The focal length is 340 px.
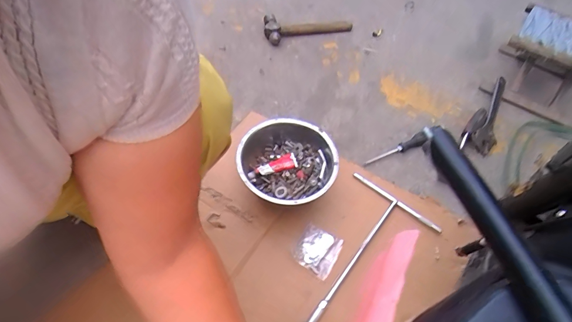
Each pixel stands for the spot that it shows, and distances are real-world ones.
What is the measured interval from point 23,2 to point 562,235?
0.46m

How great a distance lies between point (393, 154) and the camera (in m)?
0.74

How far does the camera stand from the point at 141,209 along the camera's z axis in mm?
266

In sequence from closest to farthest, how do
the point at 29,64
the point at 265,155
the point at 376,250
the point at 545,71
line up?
the point at 29,64 → the point at 376,250 → the point at 265,155 → the point at 545,71

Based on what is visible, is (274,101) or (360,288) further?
(274,101)

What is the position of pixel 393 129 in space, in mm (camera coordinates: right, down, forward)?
(244, -71, 771)

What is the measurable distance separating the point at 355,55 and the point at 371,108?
6.82 inches

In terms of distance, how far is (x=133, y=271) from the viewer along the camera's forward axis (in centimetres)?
31.5

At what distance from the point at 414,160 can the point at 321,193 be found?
0.26m

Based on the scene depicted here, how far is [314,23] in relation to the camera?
0.95 metres

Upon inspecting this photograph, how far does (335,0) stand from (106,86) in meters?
1.03

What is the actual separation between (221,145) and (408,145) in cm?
51.4

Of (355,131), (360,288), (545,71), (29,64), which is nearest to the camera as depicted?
(29,64)

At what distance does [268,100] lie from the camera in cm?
81.1

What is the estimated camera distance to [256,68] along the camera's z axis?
0.88 m

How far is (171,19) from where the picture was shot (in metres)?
0.20

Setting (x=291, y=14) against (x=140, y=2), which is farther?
(x=291, y=14)

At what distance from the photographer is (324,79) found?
86.4 centimetres

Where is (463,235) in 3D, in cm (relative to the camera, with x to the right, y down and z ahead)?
(33.1, 14.0, 63.5)

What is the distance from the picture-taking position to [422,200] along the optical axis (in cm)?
68.1

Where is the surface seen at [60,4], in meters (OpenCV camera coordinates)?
(-0.108, -0.075, 0.163)

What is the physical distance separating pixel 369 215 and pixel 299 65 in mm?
444

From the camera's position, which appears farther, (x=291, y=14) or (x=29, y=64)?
(x=291, y=14)
